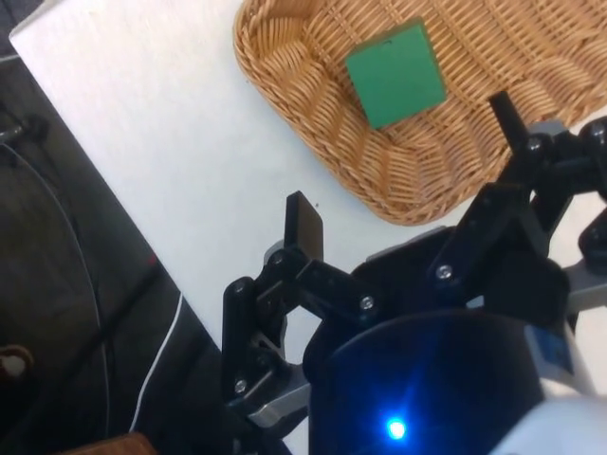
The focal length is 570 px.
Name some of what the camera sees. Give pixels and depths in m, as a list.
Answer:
- green block (395, 74): 0.360 m

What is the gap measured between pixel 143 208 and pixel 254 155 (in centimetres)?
12.1

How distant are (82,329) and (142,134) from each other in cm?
133.7

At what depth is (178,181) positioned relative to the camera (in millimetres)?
503

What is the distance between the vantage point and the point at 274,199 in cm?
49.3

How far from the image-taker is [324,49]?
1.366 ft

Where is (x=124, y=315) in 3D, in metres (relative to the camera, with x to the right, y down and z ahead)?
(-0.406, 0.174, 1.302)

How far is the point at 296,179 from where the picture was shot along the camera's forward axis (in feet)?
1.576

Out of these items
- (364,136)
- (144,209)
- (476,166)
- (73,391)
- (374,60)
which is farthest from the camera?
(73,391)

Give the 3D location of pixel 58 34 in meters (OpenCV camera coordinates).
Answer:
(-0.197, -0.162, 0.463)

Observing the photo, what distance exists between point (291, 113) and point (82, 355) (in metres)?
0.946

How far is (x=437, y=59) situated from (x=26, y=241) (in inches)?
56.86

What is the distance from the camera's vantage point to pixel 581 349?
1.637 feet

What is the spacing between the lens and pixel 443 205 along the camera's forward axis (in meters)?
0.403

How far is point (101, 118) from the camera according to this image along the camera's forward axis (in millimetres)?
491

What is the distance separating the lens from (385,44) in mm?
354

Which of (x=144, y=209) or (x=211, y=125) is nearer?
(x=211, y=125)

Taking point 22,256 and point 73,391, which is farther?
point 22,256
